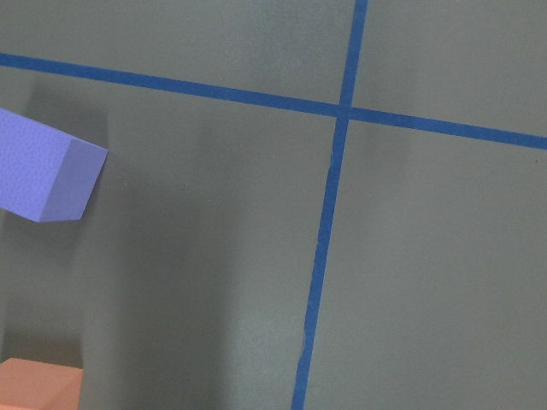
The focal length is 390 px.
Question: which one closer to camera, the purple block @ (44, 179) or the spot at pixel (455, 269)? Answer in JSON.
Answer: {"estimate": "purple block @ (44, 179)"}

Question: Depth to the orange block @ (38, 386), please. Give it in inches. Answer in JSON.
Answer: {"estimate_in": 11.3}

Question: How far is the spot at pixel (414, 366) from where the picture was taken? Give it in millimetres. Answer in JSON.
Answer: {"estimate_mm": 328}

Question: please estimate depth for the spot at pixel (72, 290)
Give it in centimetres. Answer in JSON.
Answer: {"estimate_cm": 32.2}

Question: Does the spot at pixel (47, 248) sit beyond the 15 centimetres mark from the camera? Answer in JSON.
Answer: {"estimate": true}

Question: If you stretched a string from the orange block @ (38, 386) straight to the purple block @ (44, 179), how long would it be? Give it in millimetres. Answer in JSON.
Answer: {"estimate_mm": 154}

